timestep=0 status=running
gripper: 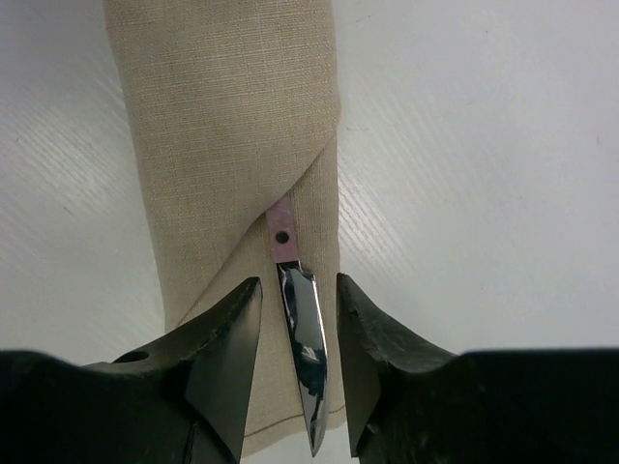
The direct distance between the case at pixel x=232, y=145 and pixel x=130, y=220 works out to 66 millimetres.
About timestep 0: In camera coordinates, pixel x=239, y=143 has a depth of 158 millimetres.
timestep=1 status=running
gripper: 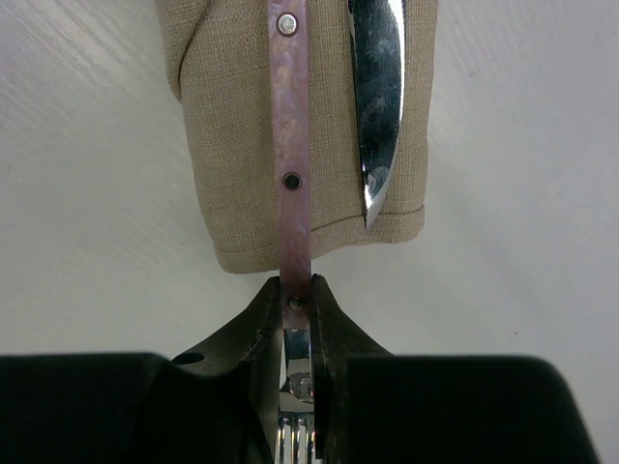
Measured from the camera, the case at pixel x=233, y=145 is 130 millimetres away.
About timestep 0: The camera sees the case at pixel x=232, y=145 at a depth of 158 millimetres.
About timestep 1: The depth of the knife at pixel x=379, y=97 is 128 millimetres.
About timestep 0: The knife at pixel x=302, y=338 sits 195 millimetres from the camera.
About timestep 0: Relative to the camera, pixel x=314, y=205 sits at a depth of 177 millimetres.
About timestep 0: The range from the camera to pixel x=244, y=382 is 107 millimetres.
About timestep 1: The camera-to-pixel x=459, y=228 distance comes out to 192 millimetres.
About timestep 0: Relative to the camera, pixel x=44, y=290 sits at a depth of 183 millimetres.
